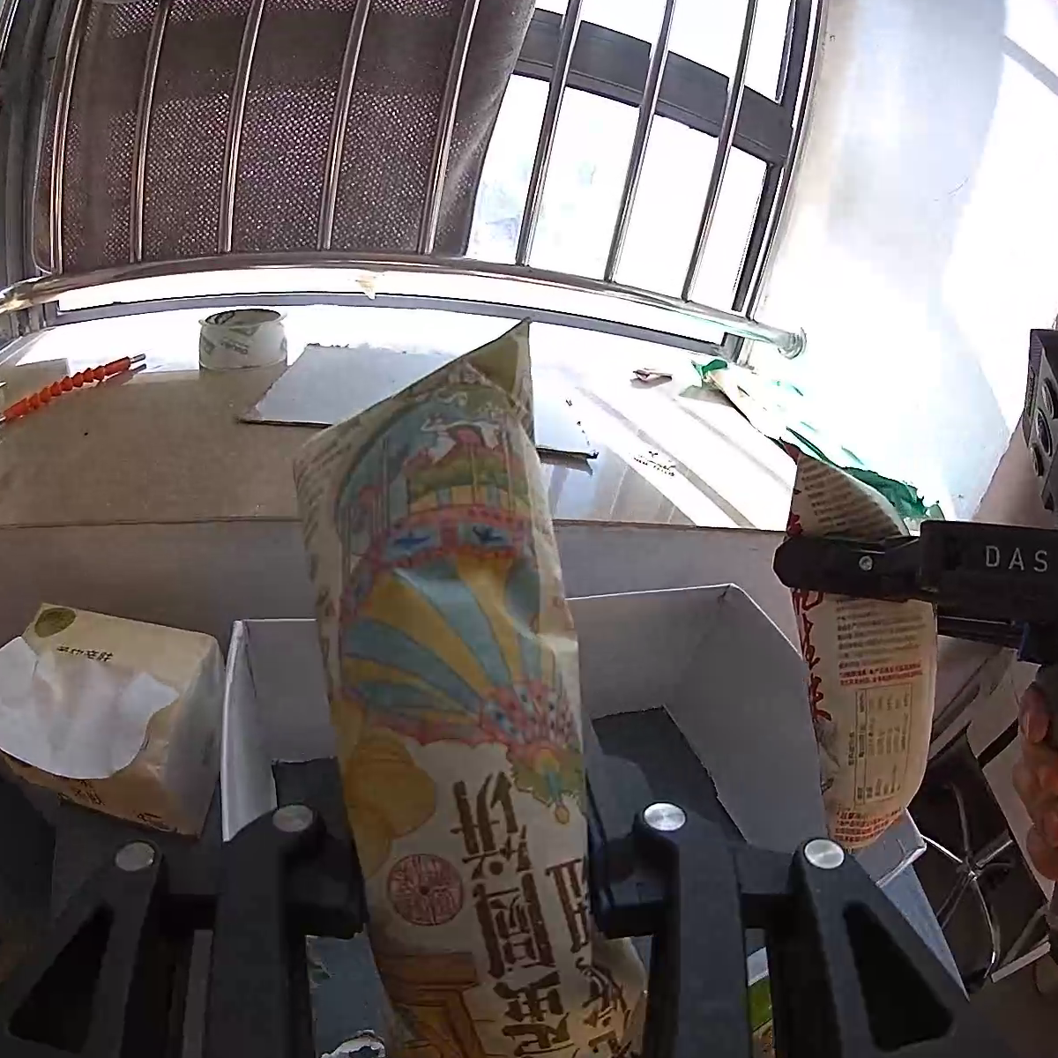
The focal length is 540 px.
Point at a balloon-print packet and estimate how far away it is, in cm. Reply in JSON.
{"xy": [456, 670], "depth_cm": 7.7}
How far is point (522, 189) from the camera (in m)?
0.57
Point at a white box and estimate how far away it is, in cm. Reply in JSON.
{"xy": [747, 644], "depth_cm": 30.6}
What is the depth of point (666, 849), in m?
0.07
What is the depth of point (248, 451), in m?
0.35
